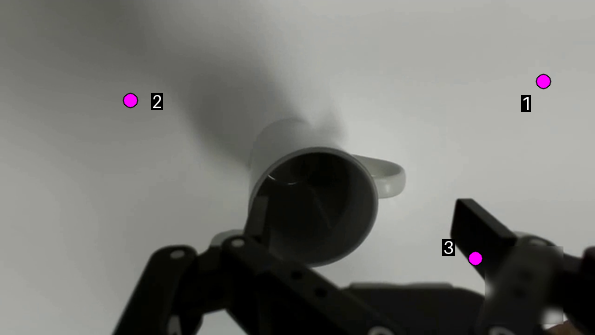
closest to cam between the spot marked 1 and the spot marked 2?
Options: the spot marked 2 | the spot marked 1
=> the spot marked 2
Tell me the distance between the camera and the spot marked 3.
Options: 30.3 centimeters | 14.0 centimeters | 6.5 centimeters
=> 14.0 centimeters
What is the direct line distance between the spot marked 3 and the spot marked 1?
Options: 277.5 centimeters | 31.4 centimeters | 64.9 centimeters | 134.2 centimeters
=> 31.4 centimeters
